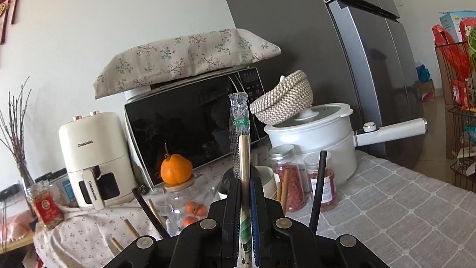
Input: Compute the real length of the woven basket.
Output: around 15.6 cm
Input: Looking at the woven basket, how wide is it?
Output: around 7.9 cm
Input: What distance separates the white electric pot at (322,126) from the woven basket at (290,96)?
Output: around 10.2 cm
